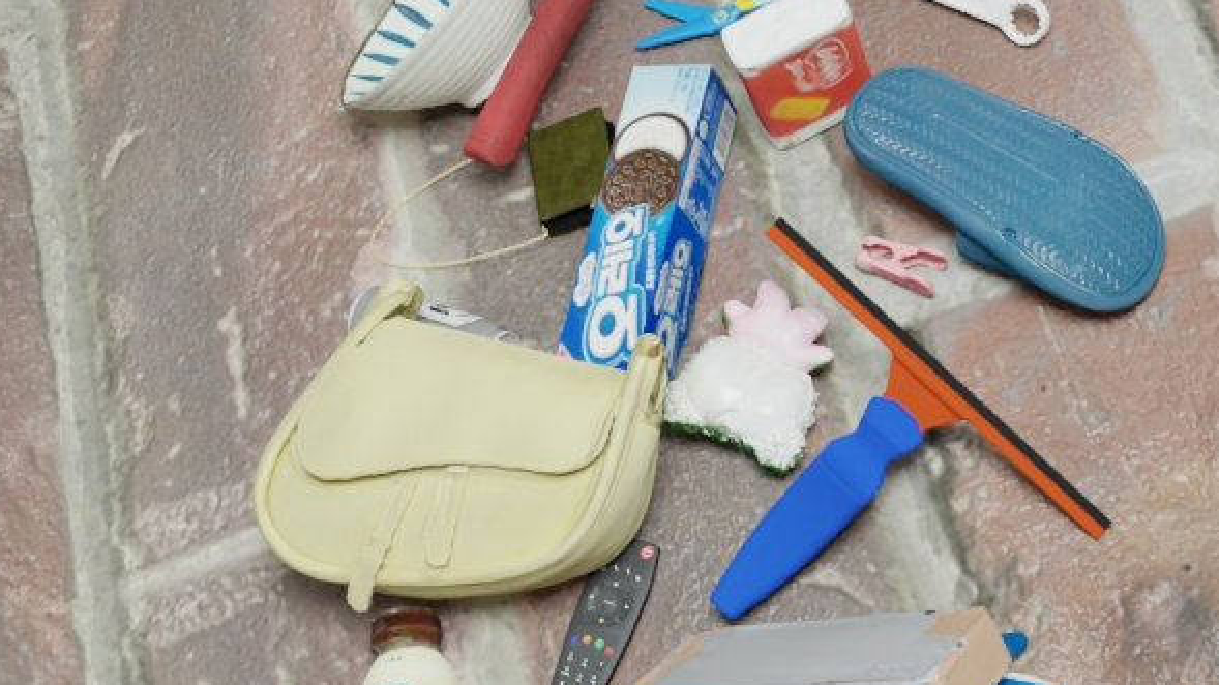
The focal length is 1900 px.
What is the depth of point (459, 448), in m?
1.049
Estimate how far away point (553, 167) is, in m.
1.228
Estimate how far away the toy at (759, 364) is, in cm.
112.1
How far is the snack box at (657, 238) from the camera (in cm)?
117.5
